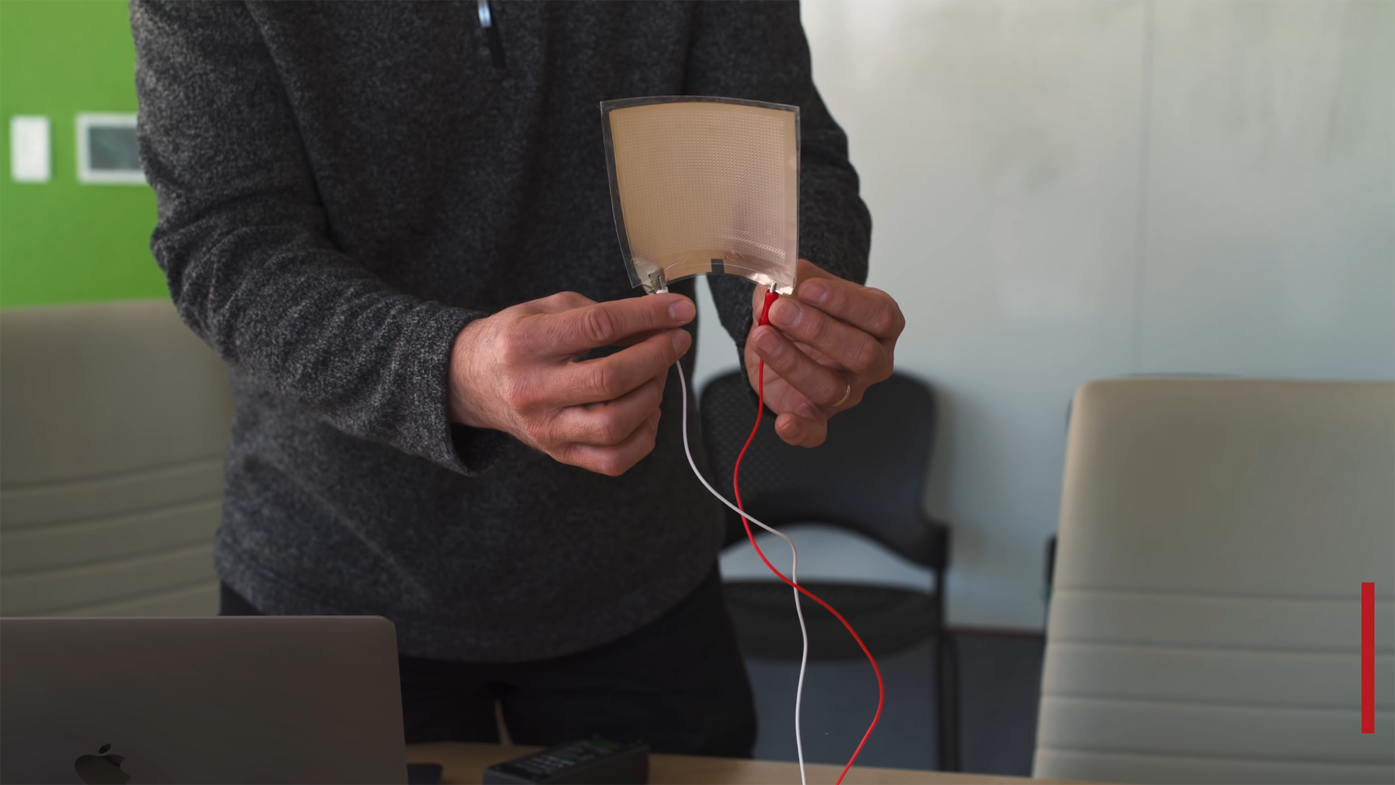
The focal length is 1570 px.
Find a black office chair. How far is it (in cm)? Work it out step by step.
Pixel: (847, 500)
Endpoints: (744, 374), (945, 769)
Apparent size = sqrt((945 - 744)^2 + (769 - 374)^2) = 443 px
Actual size ≈ 69.6 cm
Distance = focal length * actual size / apparent size = 1570 * 69.6 / 443 = 246.7 cm
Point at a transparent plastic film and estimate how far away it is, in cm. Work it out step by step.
Pixel: (705, 189)
Endpoints: (601, 115), (797, 254)
Apparent size = sqrt((797 - 601)^2 + (254 - 115)^2) = 240 px
Actual size ≈ 15.0 cm
Distance = focal length * actual size / apparent size = 1570 * 15.0 / 240 = 98.1 cm
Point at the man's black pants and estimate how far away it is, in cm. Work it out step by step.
Pixel: (593, 686)
Endpoints: (225, 615), (748, 686)
Apparent size = sqrt((748 - 225)^2 + (686 - 615)^2) = 528 px
Actual size ≈ 40.9 cm
Distance = focal length * actual size / apparent size = 1570 * 40.9 / 528 = 121.6 cm
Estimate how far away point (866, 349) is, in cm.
99.4
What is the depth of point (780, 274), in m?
0.983
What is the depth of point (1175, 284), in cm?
250.1
